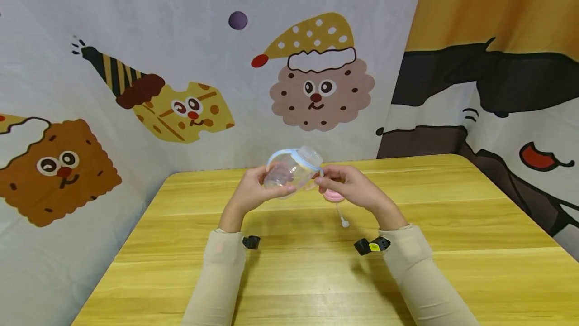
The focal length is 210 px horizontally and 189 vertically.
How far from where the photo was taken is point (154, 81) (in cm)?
51.9

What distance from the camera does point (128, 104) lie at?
55.5 centimetres

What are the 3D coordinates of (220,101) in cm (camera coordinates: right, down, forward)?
(-17.5, -17.8, 54.9)

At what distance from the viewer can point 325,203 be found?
0.582m

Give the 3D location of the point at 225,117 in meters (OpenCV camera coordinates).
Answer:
(-0.171, -0.139, 0.582)

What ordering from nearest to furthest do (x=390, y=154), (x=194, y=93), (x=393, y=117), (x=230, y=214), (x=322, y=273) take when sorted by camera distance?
(x=230, y=214), (x=322, y=273), (x=194, y=93), (x=393, y=117), (x=390, y=154)

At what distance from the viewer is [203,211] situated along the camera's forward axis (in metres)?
0.607

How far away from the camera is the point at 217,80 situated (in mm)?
509

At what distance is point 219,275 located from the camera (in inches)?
14.09

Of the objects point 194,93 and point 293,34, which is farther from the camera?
point 194,93

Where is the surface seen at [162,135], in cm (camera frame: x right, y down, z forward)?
(-37.7, -9.3, 63.8)

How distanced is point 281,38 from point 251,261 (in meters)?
0.547

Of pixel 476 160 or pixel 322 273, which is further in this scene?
pixel 476 160

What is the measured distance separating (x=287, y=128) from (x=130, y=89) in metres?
0.416

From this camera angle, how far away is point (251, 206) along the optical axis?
0.402m

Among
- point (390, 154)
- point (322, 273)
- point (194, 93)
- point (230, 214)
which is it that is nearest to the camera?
point (230, 214)

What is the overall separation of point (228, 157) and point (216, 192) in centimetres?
13.4

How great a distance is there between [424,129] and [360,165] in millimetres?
224

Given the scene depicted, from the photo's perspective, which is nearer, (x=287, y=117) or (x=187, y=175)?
(x=287, y=117)

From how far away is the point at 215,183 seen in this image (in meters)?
0.710

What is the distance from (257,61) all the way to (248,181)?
30.5 centimetres

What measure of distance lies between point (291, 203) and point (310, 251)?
0.494ft

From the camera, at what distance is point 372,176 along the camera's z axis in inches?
25.91
